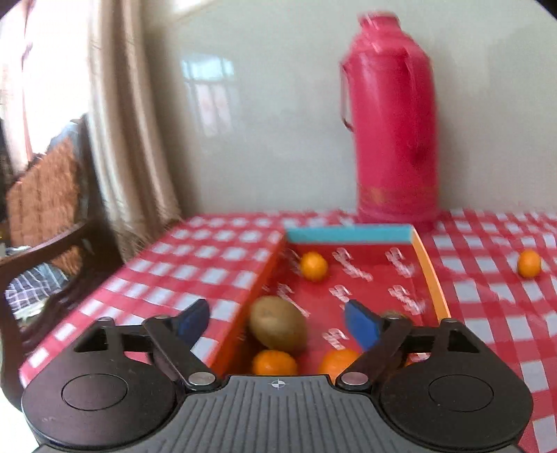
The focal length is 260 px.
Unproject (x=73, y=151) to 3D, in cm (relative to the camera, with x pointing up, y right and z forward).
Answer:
(27.4, -62.7, 57.7)

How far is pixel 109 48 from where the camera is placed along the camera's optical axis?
1.333 feet

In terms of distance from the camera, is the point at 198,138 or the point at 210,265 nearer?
the point at 210,265

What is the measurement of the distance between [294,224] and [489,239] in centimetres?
35.6

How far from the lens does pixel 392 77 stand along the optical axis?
0.273 m

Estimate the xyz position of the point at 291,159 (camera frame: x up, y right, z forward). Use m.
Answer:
(0.176, 0.027, 0.540)

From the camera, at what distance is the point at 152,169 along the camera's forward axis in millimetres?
577

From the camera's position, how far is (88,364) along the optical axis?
0.055 m

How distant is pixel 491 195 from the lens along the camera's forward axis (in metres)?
0.411

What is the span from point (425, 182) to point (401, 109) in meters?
0.117

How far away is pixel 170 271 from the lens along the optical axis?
0.393m

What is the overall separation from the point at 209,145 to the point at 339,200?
13.27 inches

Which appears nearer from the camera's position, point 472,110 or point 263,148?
point 472,110

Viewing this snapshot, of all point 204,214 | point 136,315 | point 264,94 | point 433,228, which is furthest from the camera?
point 204,214

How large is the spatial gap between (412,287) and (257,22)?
585 millimetres

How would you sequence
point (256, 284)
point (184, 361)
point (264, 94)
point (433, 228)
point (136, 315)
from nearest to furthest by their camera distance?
1. point (184, 361)
2. point (256, 284)
3. point (136, 315)
4. point (433, 228)
5. point (264, 94)

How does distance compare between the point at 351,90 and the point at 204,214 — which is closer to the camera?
the point at 351,90

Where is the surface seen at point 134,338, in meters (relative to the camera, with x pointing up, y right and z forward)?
(-0.036, -0.053, 0.080)

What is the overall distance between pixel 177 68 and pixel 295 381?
71.1 cm

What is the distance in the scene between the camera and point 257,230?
49.0 cm

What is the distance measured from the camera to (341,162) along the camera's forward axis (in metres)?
0.507

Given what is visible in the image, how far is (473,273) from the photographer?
26.8 centimetres

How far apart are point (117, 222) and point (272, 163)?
425mm
